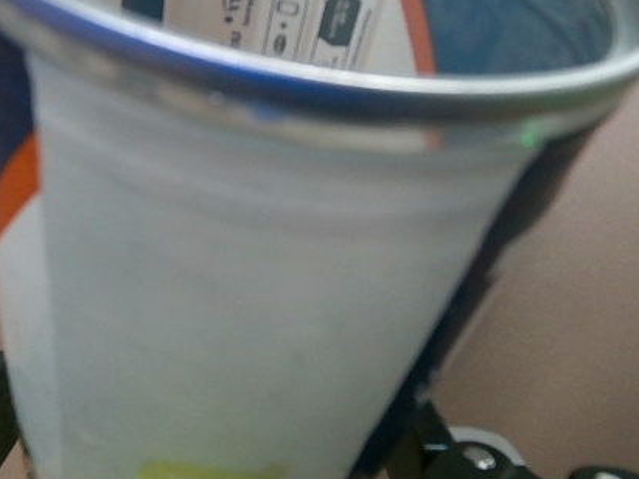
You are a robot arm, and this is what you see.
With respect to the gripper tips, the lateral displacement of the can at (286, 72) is 0.015 metres right.
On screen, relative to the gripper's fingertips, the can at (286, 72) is higher.
